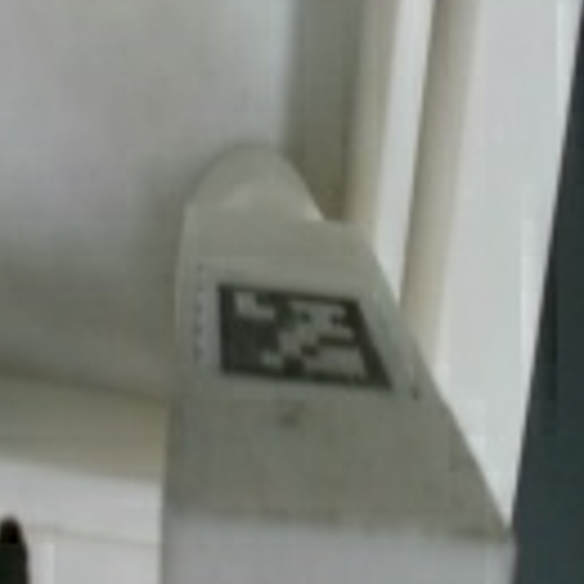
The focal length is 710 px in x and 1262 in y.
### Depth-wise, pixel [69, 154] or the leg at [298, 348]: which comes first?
leg at [298, 348]

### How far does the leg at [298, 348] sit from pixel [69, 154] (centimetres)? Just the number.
7.8

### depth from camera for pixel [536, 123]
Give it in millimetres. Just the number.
135

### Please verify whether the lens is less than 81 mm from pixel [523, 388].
nope

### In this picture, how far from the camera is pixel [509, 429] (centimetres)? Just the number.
14.4

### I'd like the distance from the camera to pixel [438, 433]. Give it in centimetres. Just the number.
7.8

